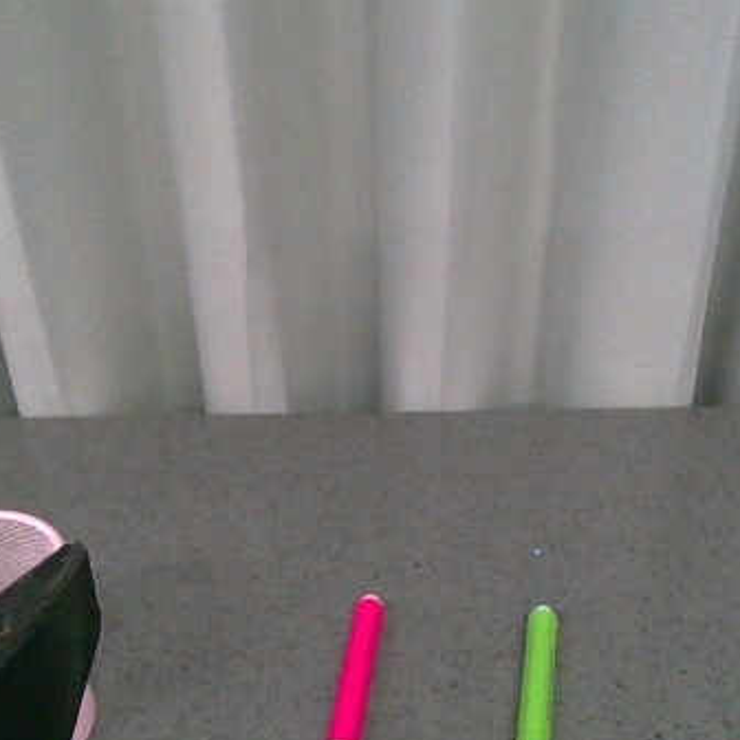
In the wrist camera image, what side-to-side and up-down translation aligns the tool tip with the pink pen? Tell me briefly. 1 centimeter left and 28 centimeters down to line up with the pink pen.
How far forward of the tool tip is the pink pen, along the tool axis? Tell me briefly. 23 centimeters along the approach axis.
